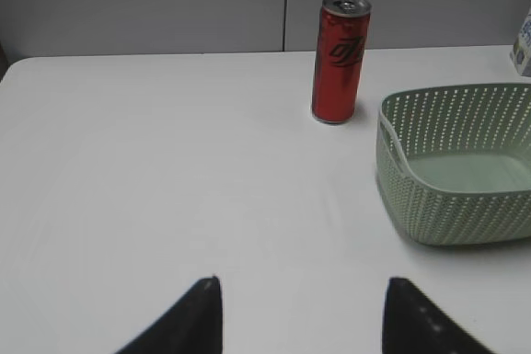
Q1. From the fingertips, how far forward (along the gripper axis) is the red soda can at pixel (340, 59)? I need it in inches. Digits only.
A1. 16.2

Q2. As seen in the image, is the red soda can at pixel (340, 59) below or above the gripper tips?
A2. above

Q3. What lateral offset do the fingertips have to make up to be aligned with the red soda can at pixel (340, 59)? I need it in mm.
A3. right by 48

